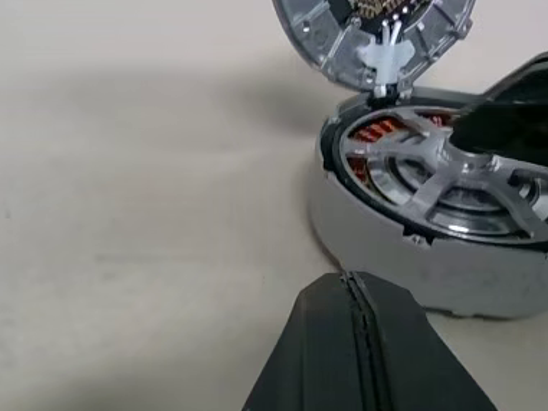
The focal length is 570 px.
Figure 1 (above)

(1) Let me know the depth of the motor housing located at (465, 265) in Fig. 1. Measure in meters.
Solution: 0.146
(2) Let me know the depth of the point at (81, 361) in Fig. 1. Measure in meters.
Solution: 0.138
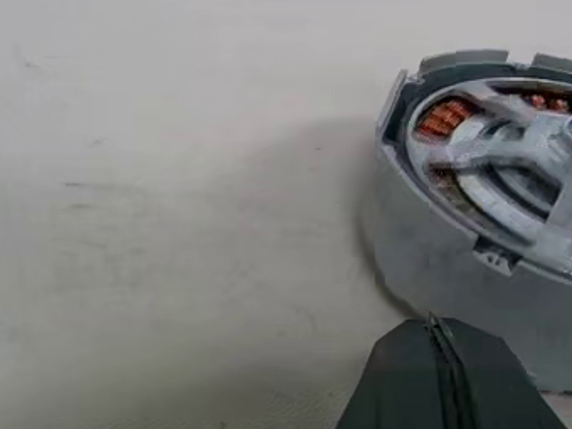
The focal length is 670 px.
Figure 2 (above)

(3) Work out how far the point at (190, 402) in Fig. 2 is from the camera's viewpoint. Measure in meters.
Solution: 0.109
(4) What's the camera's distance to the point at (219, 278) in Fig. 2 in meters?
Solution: 0.134
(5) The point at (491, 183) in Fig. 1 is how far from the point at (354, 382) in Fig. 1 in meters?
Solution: 0.116
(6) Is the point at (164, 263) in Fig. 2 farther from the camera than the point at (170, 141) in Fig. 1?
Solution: No.
